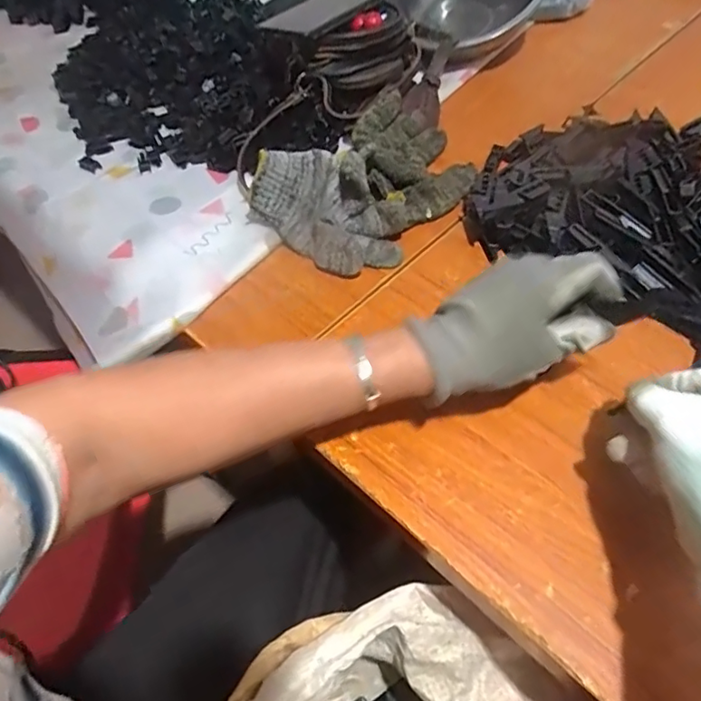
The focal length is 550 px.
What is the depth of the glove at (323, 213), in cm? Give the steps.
Edges: (249, 214), (380, 215)
Real span: about 12.2 cm
Span in the image = sqrt((380 - 249)^2 + (215 - 214)^2) = 131 px
Depth = focal length * real span / span in the image = 550 * 12.2 / 131 = 51.2 cm
